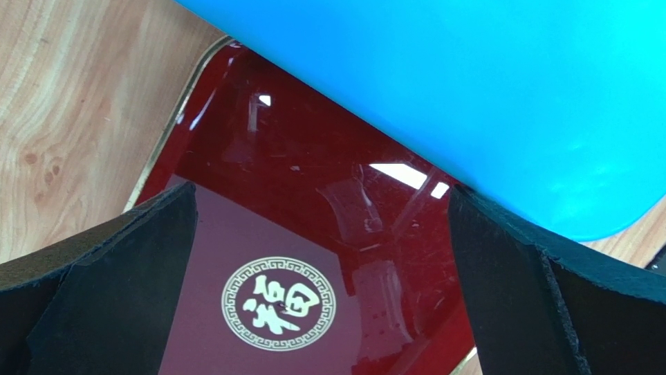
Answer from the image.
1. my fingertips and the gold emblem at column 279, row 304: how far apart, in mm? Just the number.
94
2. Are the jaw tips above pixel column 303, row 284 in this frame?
yes
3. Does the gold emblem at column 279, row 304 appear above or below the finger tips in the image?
below
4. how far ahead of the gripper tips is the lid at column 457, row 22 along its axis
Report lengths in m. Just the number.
0.008
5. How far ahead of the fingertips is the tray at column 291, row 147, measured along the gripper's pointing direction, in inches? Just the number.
1.6
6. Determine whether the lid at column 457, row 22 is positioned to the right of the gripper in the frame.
yes
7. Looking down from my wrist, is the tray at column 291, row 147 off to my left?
yes
